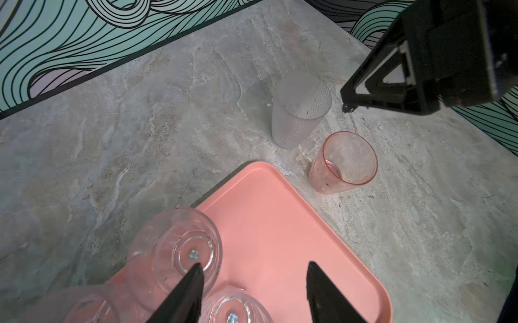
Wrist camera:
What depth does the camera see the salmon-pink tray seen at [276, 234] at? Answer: The depth of the salmon-pink tray is 265 millimeters.
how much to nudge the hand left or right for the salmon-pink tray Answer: The arm's lateral step to align the jaws with the salmon-pink tray is 30 millimeters right.
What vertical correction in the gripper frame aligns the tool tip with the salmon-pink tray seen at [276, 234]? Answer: The up/down move of the end effector in its own frame that lines it up with the salmon-pink tray seen at [276, 234] is 117 millimeters down.
